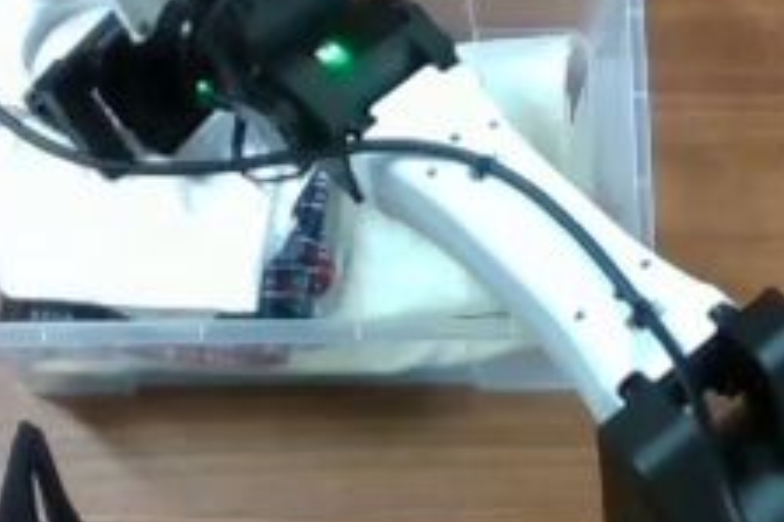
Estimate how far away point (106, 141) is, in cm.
82.7
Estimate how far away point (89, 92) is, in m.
0.82
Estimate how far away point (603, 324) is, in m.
0.61
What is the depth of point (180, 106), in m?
0.83
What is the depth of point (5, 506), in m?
0.70
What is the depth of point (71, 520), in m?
0.74
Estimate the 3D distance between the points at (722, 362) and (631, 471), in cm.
7.1
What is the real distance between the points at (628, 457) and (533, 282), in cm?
8.8
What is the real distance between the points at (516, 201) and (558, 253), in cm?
3.1
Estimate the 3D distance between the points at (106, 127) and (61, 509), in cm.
21.2
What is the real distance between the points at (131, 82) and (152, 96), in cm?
1.4
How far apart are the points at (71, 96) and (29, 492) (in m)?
0.22
